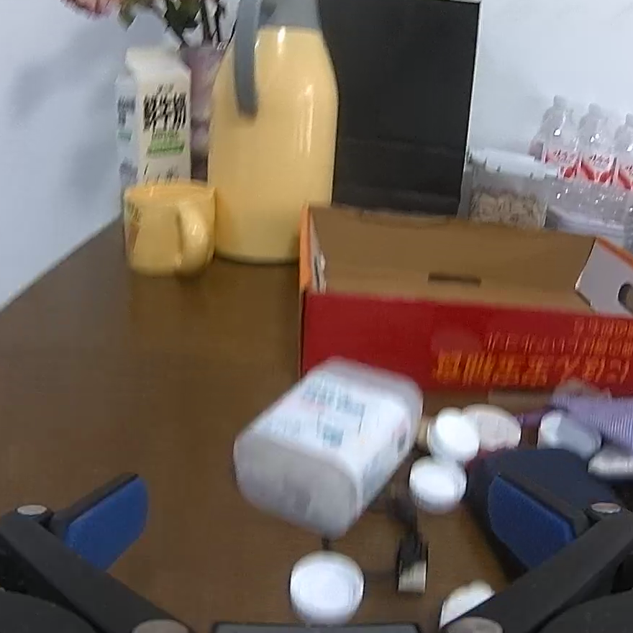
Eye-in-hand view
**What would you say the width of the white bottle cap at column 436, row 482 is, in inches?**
Maybe 1.2in.

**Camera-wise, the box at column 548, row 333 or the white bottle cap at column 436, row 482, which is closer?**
It's the white bottle cap.

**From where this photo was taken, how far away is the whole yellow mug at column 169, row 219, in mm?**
About 496mm.

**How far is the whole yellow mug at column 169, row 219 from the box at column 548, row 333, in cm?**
About 35.6cm apart.

